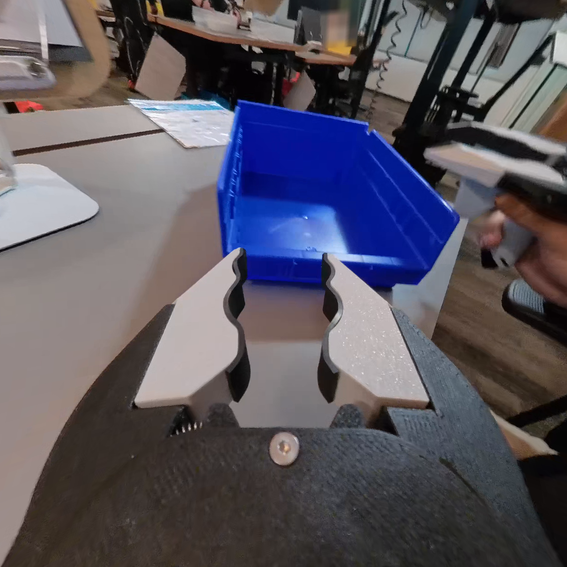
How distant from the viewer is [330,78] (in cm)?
316.0

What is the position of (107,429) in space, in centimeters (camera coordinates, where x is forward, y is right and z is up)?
(5.8, -4.0, -3.3)

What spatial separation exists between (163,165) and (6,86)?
23.1 cm

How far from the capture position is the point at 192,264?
0.897 ft

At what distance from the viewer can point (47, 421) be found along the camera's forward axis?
0.535ft

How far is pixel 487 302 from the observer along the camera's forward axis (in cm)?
142.0

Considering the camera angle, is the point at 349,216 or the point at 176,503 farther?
the point at 349,216

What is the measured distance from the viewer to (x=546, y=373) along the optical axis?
1150mm

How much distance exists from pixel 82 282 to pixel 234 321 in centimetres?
22.5

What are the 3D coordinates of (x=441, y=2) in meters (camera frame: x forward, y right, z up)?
(1.299, 0.855, 1.524)

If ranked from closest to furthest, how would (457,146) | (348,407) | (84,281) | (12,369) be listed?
(348,407) < (12,369) < (457,146) < (84,281)

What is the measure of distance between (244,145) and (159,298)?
11.88 inches

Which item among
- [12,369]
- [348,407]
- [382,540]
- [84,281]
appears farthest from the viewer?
[84,281]

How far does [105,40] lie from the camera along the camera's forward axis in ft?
0.767

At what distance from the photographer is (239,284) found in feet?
0.347

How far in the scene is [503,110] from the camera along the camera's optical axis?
4.639 meters

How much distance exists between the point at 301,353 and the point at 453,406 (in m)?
0.165

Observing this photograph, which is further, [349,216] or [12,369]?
[349,216]

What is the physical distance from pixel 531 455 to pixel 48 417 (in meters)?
0.434

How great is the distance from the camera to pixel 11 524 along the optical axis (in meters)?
0.133

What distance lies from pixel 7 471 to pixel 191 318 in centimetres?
16.2

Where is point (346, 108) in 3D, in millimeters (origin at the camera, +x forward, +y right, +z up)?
(3733, 955, 2679)

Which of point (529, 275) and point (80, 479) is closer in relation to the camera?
point (80, 479)
